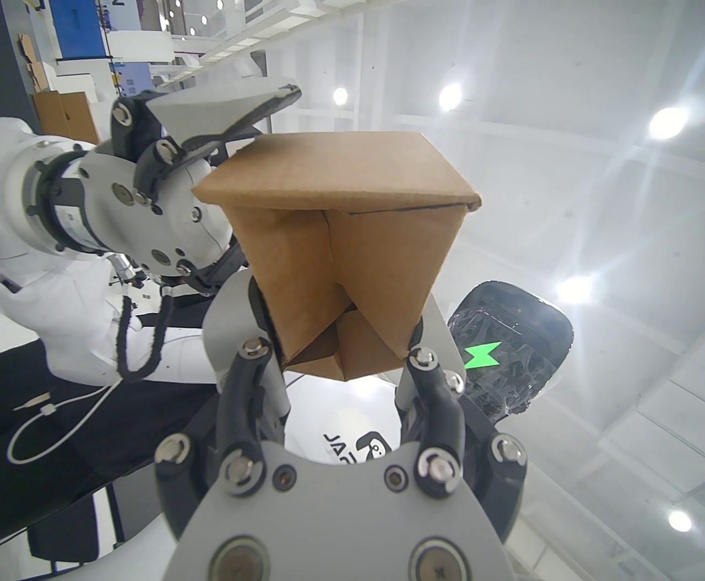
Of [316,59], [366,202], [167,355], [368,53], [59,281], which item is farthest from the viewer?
[316,59]

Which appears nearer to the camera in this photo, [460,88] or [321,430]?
[321,430]

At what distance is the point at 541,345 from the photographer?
0.331 m

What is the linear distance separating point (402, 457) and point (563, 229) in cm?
449.1

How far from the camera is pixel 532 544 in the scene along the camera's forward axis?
3.243 metres

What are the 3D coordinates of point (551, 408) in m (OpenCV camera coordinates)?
(2.951, 1.630, 3.586)

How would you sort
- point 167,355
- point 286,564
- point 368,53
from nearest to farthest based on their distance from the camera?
point 286,564 < point 167,355 < point 368,53

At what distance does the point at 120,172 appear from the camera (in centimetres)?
11.4

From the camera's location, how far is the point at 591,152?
2.951 metres

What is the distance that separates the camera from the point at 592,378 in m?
3.317

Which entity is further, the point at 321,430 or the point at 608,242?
the point at 608,242

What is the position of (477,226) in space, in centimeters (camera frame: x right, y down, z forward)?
(213.3, -106.9, 414.1)

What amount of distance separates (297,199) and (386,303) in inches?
2.19

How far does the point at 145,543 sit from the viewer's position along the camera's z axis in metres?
0.223

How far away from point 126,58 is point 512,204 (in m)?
7.051

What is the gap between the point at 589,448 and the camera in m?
3.216

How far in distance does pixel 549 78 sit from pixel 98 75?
6.999 meters

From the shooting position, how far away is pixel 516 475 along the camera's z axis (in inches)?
2.57

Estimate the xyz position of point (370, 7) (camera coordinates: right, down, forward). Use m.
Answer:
(0.482, -5.198, 4.415)

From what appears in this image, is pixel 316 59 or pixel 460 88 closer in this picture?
pixel 460 88

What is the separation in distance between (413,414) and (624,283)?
175.02 inches

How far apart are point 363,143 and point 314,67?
750.9cm

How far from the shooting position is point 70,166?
0.130 meters
